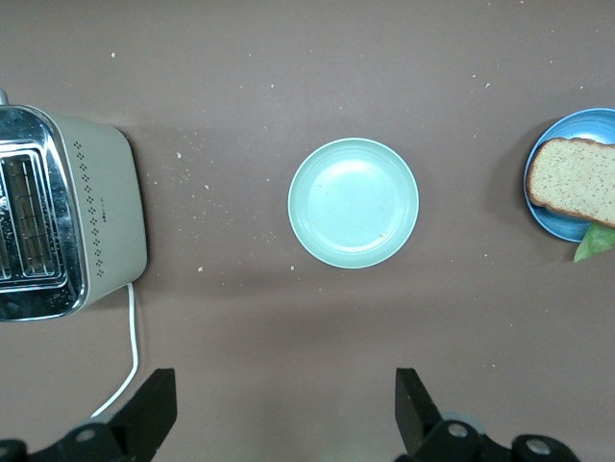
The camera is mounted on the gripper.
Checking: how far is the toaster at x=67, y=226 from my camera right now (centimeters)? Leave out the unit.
42.2

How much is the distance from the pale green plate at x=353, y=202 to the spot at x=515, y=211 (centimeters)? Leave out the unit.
25.7

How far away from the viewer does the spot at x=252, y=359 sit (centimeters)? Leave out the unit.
63.4

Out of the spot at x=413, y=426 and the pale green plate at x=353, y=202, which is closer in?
spot at x=413, y=426

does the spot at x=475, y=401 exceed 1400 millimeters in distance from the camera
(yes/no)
no

